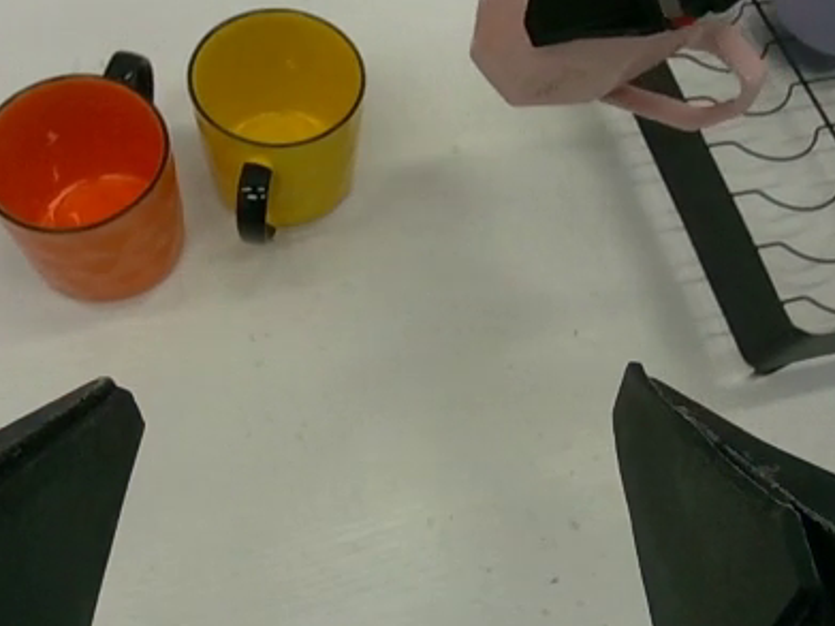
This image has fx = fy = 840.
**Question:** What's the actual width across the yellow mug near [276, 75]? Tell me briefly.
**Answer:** 8.4 cm wide.

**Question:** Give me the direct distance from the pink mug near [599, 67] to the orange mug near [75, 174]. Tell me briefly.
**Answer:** 27.7 cm

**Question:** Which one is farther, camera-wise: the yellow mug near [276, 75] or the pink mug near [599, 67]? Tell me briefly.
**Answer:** The yellow mug, by depth.

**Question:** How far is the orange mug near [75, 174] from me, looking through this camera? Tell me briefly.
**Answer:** It's about 44.2 cm away.

